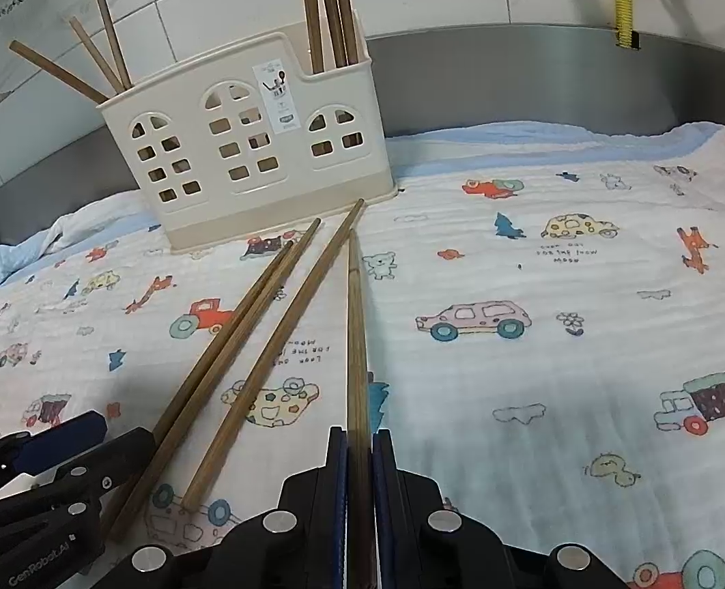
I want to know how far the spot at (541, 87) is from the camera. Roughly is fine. About 35 centimetres.
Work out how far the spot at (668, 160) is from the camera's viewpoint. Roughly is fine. About 30 centimetres.
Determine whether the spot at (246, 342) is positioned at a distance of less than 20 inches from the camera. Yes.
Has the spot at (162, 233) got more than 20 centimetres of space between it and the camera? Yes.
